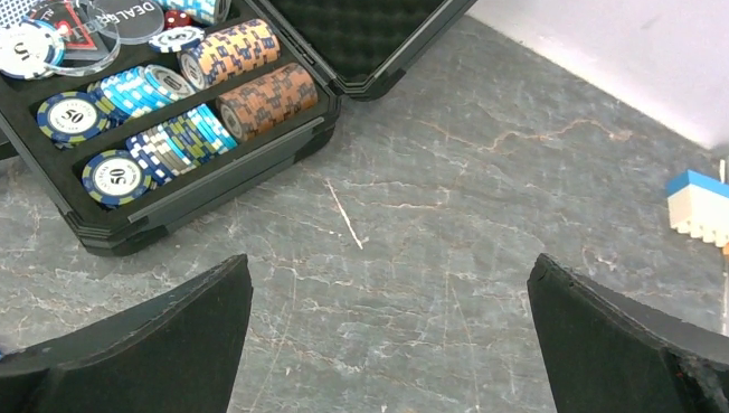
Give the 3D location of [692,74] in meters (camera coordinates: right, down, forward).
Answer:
(0.372, -0.150, 0.522)

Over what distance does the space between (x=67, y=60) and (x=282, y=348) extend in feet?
0.815

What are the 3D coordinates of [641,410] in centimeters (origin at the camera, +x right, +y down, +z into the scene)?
(4.7, 3.5, 7.9)

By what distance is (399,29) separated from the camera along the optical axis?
0.396 metres

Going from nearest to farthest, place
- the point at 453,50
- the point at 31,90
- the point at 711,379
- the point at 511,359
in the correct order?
the point at 711,379
the point at 31,90
the point at 511,359
the point at 453,50

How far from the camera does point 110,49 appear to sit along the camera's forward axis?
353mm

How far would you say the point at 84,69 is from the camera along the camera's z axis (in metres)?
0.339

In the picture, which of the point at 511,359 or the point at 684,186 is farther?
the point at 684,186

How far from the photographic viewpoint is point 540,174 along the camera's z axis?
0.476 m

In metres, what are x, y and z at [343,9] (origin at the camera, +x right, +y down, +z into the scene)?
(-0.017, -0.167, 0.412)

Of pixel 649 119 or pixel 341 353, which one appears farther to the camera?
pixel 649 119

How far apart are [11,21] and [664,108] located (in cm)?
64.7

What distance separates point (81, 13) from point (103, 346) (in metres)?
0.354

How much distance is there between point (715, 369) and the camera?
6.1 cm

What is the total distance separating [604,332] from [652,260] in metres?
0.438

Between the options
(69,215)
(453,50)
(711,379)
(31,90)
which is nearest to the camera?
(711,379)

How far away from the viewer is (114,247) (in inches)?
12.39

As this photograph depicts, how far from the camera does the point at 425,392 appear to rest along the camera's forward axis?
0.353 m

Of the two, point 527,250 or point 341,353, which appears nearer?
point 341,353

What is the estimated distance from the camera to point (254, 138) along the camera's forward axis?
35.8 cm

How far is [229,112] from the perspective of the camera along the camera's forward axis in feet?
1.159

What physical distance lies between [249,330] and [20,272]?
0.153 meters

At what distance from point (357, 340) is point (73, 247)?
20.9cm
